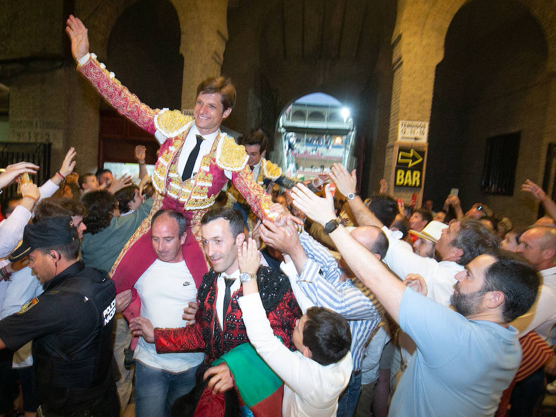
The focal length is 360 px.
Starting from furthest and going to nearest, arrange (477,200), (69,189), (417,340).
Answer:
(477,200) → (69,189) → (417,340)

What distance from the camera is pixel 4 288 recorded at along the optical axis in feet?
8.72

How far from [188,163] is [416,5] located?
6.25m

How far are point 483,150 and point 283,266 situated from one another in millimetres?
10742

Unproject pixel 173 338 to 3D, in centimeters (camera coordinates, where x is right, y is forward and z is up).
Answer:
(-68, 225, -83)

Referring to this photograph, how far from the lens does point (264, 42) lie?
12174mm

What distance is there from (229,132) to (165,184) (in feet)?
17.3

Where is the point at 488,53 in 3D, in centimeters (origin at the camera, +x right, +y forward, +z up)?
(614, 1069, 454)

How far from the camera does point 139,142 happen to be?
29.1ft

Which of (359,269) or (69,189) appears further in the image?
(69,189)

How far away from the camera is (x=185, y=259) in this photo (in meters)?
2.58

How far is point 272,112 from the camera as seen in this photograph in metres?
14.0

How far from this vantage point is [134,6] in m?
9.33

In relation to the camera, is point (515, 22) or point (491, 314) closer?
point (491, 314)

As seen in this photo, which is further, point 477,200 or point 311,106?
point 311,106

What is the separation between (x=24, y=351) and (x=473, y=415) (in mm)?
2882

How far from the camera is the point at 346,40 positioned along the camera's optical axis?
1352cm

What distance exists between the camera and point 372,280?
1622 millimetres

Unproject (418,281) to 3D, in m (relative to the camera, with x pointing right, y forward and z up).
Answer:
(0.85, 2.19, -0.44)

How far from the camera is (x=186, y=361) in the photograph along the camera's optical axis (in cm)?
245

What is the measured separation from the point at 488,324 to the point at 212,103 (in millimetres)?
2170

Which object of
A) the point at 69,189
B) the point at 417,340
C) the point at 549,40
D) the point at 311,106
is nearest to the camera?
the point at 417,340

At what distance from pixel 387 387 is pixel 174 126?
292 cm
